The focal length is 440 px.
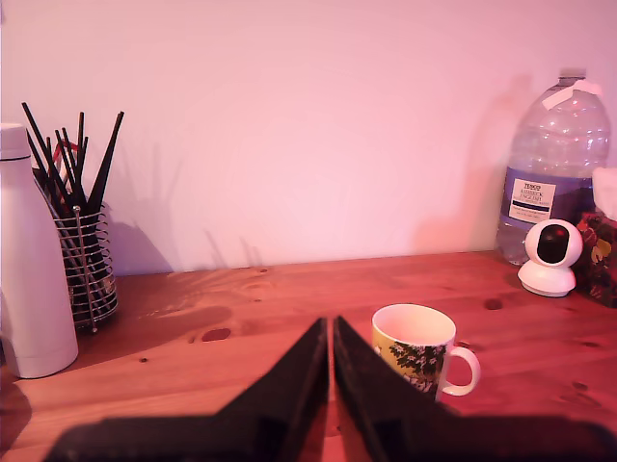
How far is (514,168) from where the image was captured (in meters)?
0.779

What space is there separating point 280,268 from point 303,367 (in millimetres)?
695

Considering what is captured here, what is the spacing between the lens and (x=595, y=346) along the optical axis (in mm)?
558

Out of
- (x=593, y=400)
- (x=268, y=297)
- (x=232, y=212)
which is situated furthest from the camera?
(x=232, y=212)

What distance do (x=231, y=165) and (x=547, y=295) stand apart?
21.55 inches

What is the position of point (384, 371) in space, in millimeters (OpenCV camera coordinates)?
(17, 31, 96)

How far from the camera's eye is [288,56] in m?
0.691

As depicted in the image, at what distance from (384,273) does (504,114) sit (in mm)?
365

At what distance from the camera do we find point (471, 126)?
79.4cm

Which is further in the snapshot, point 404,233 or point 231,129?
point 404,233

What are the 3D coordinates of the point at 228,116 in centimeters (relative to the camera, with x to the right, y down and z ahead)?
(-12.5, -18.4, 70.2)

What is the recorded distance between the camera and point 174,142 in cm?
69.9

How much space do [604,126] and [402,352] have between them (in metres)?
0.588

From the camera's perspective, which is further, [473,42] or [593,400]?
[473,42]

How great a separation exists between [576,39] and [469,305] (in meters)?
0.524

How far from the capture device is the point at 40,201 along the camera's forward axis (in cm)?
45.3

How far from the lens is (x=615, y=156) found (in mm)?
849

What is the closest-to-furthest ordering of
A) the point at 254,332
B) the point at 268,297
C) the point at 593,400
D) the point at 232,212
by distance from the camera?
the point at 593,400 → the point at 254,332 → the point at 268,297 → the point at 232,212

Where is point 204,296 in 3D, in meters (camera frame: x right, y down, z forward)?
(-0.158, 0.102, 0.678)

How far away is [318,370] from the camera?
108 mm

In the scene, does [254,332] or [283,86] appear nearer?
[254,332]

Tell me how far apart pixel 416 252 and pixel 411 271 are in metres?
0.089

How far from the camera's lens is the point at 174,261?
76.3cm
